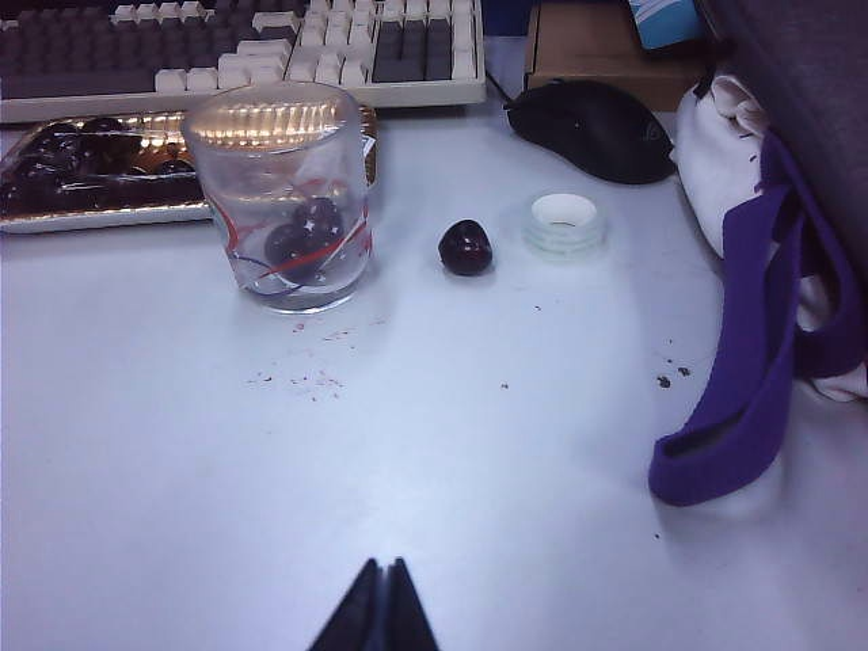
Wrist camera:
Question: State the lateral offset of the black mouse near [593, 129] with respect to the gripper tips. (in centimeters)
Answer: Best guess: 9.9 cm to the right.

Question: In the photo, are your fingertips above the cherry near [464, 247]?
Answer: No.

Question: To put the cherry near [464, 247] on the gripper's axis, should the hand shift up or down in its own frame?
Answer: Shift down.

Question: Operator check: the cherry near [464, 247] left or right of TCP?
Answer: That's right.

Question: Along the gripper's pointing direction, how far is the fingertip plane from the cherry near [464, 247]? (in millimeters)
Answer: I'd say 232 mm.

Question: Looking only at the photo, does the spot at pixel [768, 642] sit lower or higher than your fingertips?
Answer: The spot at pixel [768, 642] is lower in the photo.

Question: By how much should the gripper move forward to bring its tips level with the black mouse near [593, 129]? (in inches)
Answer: Around 13.6 in to go.

